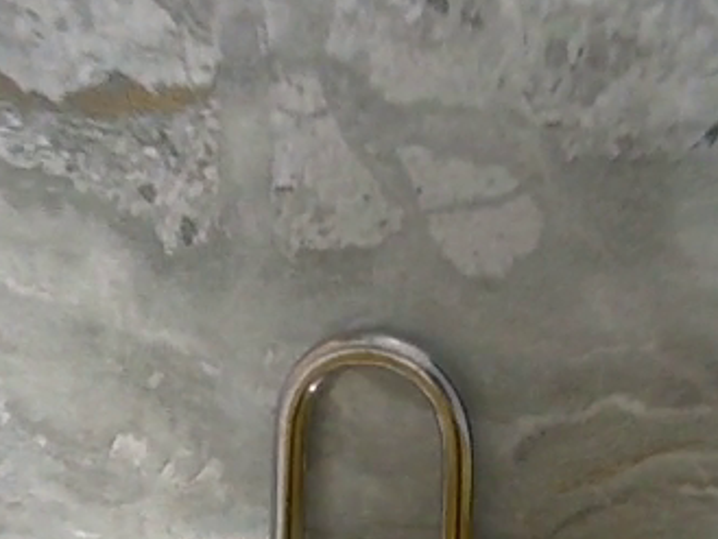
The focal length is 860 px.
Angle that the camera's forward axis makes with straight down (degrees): 21
